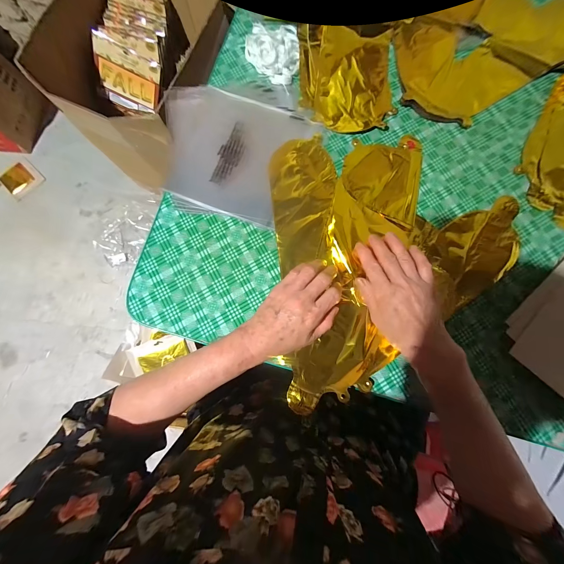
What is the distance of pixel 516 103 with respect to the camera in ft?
1.307

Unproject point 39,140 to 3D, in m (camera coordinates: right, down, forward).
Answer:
(-1.177, -0.690, 1.153)

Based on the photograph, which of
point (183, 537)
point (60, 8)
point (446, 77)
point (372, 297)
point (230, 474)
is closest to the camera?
point (183, 537)

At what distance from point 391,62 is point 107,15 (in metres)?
0.884

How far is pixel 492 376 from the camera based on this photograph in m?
0.327

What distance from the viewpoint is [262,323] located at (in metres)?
0.311

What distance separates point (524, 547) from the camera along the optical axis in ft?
0.698

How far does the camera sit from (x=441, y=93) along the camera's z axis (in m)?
0.405

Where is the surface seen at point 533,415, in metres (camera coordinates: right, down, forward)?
(0.336, 0.178, 0.317)

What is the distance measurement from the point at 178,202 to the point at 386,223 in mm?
328

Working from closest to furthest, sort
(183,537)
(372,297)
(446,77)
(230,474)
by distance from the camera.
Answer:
1. (183,537)
2. (230,474)
3. (372,297)
4. (446,77)

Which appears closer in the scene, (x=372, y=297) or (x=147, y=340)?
(x=372, y=297)

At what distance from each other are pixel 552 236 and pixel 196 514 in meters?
0.569

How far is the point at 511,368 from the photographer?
32.3 centimetres

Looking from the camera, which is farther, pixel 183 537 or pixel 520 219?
pixel 520 219

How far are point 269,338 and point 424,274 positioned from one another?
223mm

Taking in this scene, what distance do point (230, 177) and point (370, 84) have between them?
11.47 inches

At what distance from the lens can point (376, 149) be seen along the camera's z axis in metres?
0.387

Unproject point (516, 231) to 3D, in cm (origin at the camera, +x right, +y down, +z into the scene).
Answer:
(36.1, -7.7, 36.5)

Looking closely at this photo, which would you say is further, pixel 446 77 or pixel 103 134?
pixel 103 134

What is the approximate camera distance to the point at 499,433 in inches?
10.29

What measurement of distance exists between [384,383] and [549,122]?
1.645 feet

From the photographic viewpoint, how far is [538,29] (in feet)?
1.328
